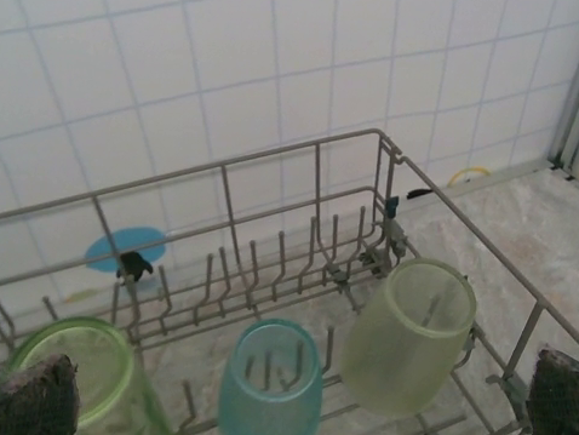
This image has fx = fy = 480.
Query: ok so the translucent green tumbler near <93, 390> and the pale yellow-green tumbler near <408, 336>, which one is further away from the camera in this shot
Answer in JSON.
Result: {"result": "pale yellow-green tumbler"}
Query: What depth would a depth sensor at the camera report for the teal tumbler near <269, 390>? Measure in m. Answer in JSON.
Result: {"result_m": 0.277}
Query: Depth-wise, which is further back, the spot at <72, 388> or the spot at <344, 256>? Answer in JSON.
Result: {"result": "spot at <344, 256>"}
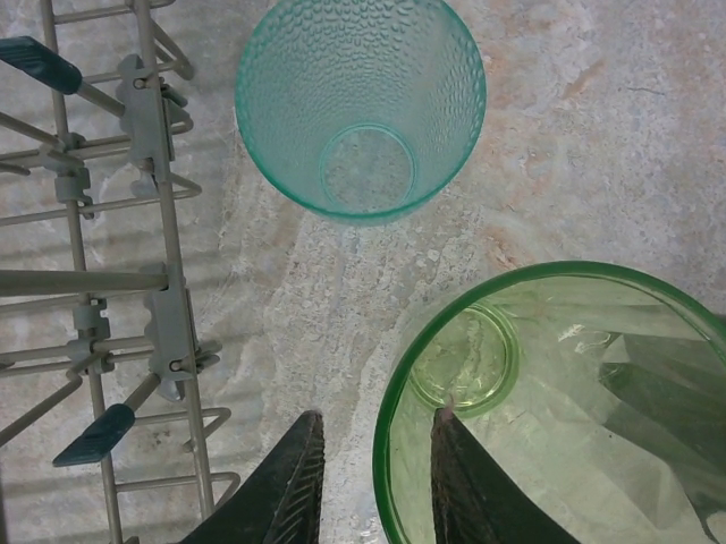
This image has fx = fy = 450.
Query: What depth would a depth sensor at the camera report for the teal cup near <361, 109>? Measure in m. Answer in JSON.
Result: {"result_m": 0.217}
